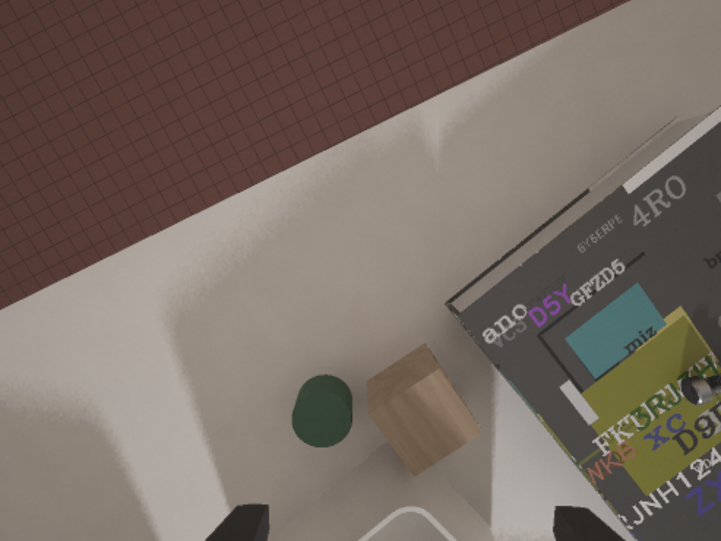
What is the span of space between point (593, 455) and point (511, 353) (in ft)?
0.223

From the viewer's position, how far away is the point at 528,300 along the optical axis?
186mm

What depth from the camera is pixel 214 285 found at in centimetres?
21.2

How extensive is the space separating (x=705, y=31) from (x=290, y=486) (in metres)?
0.309

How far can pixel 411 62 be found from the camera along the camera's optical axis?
0.782m

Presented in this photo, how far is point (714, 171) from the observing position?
0.179 m

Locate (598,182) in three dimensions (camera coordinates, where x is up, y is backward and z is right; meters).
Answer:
(0.044, -0.206, 0.119)

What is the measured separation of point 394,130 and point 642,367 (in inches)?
6.37

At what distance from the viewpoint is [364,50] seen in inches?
30.65

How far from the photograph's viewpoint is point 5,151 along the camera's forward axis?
2.610ft

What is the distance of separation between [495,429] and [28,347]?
0.242 meters

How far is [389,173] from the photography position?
20.5 centimetres

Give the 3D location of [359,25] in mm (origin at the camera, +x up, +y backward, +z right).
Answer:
(439, -773, 0)

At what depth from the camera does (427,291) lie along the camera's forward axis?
0.699ft
